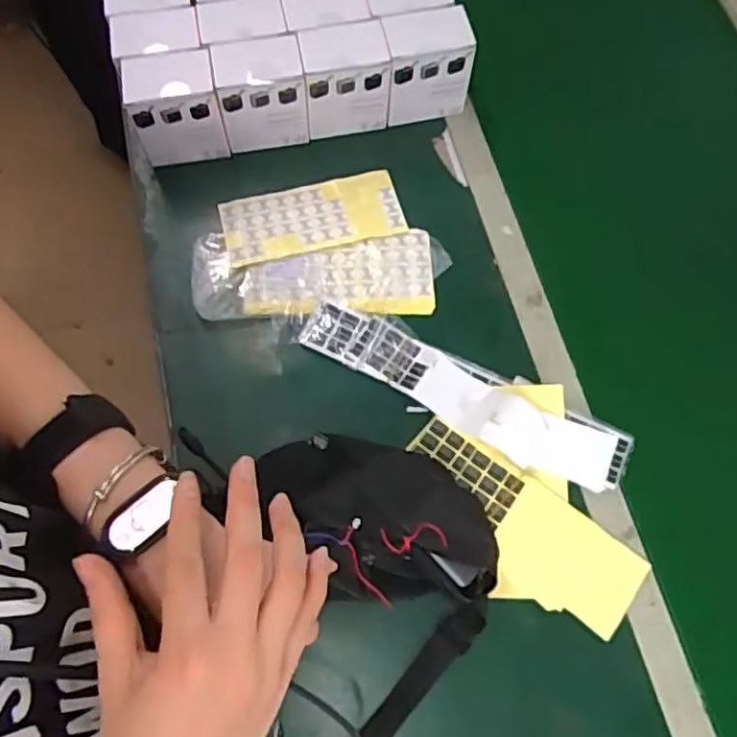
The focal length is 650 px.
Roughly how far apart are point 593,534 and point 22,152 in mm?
1788

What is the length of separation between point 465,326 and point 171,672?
1.739 ft

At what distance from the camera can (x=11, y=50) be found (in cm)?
182.2

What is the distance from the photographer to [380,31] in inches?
29.42

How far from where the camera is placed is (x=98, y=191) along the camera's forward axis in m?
1.773

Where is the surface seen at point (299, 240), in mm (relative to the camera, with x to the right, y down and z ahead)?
(-82, -153, 766)

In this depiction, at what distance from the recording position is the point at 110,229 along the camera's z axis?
179.2 cm

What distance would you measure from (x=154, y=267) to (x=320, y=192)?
22.1 cm

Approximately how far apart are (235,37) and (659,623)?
76.9 centimetres

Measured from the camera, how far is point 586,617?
2.088 ft

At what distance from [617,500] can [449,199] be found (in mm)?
402

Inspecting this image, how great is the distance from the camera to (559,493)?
67.2 centimetres

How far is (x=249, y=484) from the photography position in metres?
0.313

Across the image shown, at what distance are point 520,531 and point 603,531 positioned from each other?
83 millimetres

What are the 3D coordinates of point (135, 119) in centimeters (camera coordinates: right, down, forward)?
(-26.5, -28.4, 72.2)

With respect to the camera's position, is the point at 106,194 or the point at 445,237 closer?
the point at 445,237

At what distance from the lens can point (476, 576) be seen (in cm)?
61.2

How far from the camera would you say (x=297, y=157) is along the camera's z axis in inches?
32.27

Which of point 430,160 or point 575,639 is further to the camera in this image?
point 430,160

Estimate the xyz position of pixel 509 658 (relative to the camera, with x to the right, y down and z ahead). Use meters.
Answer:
(0.131, 0.270, 0.623)

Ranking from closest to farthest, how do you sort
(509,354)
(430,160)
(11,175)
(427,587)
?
(427,587) < (509,354) < (430,160) < (11,175)

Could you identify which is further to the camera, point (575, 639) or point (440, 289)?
point (440, 289)

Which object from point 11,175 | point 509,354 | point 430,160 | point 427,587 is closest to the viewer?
point 427,587
